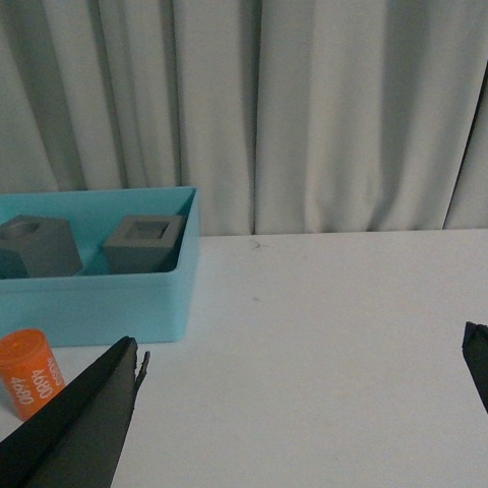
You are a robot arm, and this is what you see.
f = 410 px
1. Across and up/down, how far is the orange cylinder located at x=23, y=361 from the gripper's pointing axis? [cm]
20.7 centimetres left, then 19.0 centimetres down
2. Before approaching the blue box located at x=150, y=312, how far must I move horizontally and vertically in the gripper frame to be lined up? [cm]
11.9 centimetres left, then 21.2 centimetres down
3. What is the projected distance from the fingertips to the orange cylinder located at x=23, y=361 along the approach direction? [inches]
about 7.0 inches
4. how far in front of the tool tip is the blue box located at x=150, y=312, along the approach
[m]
about 0.273 metres
